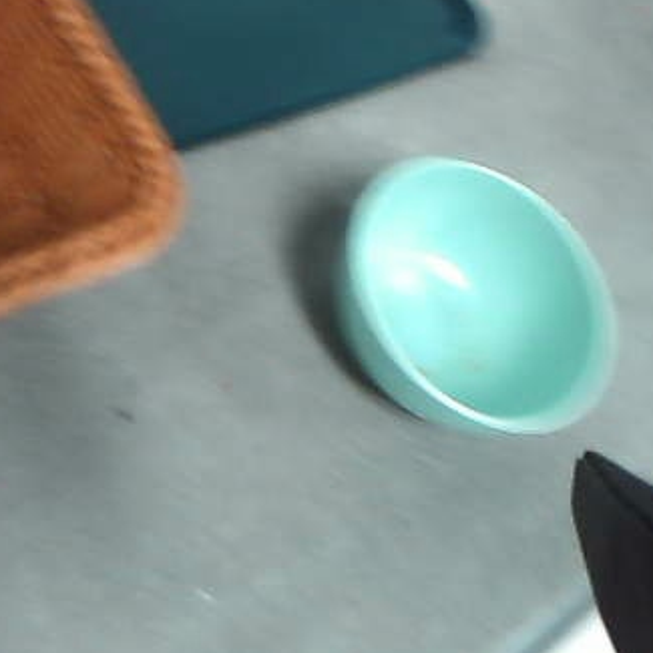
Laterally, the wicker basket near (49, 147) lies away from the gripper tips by nine centimetres to the left.
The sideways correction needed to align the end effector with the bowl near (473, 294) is nine centimetres to the right.
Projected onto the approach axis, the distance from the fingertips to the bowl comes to thirty centimetres.
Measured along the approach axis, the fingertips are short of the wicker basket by twenty-five centimetres.
